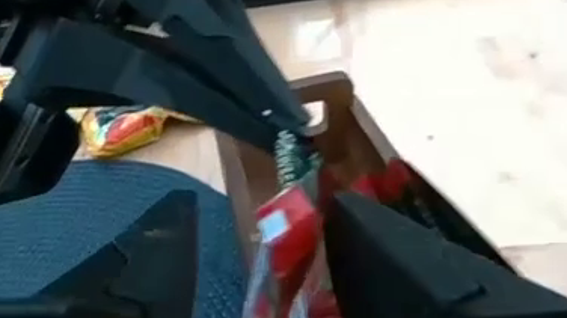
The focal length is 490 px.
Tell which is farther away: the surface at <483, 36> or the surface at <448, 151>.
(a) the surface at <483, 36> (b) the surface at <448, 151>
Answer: (a)
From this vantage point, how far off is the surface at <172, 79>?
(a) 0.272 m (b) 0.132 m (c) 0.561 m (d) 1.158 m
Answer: (b)
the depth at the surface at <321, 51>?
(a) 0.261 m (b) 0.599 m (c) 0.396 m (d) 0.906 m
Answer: (c)
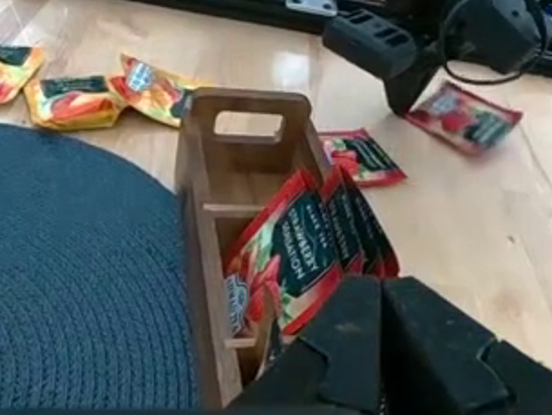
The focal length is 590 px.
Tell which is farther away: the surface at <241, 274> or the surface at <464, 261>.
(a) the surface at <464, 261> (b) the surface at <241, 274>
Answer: (a)
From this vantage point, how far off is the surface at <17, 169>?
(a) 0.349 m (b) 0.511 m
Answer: (a)
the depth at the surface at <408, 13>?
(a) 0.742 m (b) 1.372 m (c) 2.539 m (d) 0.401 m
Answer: (d)
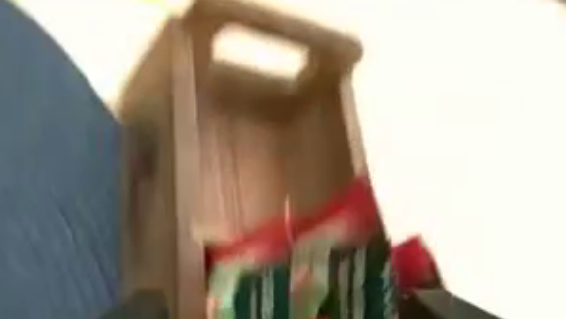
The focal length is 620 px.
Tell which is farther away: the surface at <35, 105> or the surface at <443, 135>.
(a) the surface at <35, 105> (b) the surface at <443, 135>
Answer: (b)
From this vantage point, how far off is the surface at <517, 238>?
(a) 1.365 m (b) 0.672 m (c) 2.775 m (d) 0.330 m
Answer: (d)
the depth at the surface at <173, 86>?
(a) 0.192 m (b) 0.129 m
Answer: (a)
